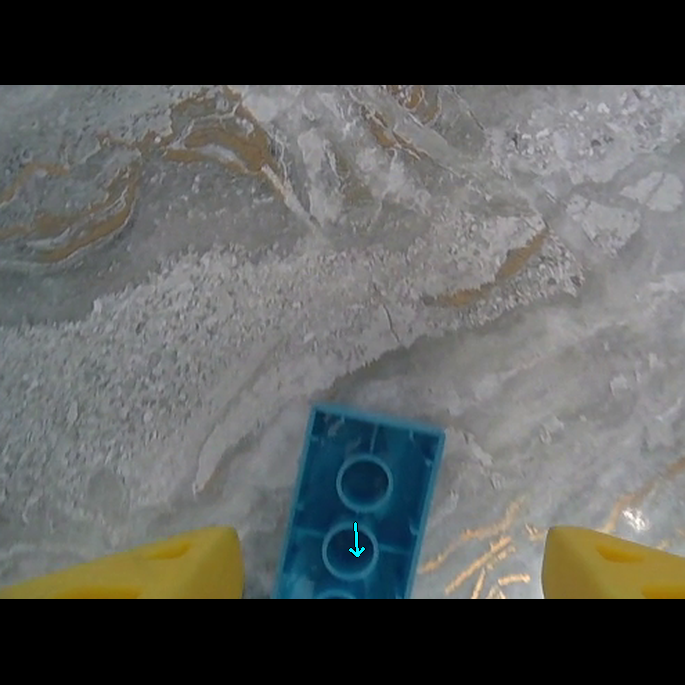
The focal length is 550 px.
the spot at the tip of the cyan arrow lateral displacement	left: 8 mm
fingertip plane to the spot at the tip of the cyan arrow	26 mm
